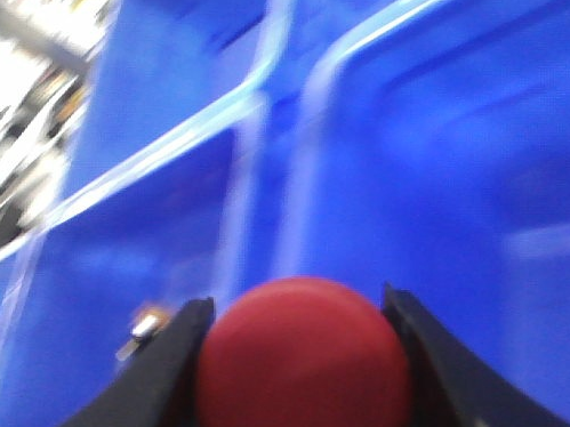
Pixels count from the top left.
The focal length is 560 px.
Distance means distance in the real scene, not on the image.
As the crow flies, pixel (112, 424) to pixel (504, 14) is 21.0 centimeters.
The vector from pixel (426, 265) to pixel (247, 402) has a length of 22.0 centimeters.
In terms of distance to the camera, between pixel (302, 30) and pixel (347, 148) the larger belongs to pixel (302, 30).
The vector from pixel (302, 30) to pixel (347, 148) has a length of 12.0 centimeters.
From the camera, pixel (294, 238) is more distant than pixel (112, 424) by 17.1 centimeters.
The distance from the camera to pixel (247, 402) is 9.0 centimeters.
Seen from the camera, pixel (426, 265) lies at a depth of 29.4 centimeters.
